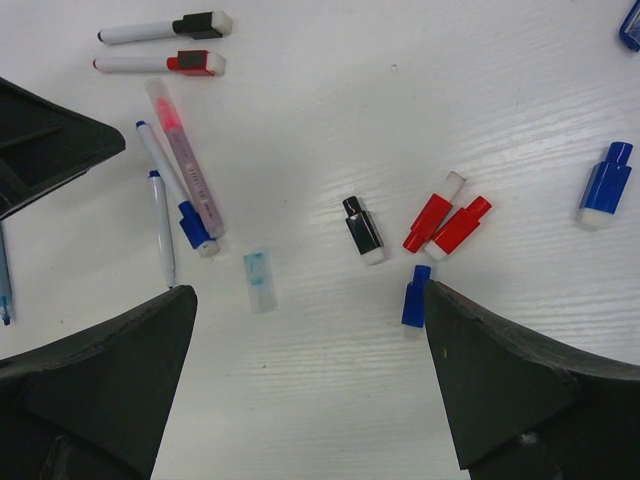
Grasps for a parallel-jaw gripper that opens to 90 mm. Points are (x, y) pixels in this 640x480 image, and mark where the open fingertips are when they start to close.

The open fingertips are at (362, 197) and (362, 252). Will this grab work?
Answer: No

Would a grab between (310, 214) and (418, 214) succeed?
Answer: No

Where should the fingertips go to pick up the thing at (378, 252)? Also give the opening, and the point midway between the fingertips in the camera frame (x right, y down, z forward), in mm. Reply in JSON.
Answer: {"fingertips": [[338, 242], [392, 216]], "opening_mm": 36, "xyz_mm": [25, -8, 232]}

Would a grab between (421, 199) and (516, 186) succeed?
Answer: No

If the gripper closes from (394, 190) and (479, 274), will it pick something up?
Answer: Yes

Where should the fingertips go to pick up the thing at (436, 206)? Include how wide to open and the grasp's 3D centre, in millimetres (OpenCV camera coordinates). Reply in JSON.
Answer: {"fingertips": [[409, 195], [485, 250]], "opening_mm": 51, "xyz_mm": [68, -11, 216]}

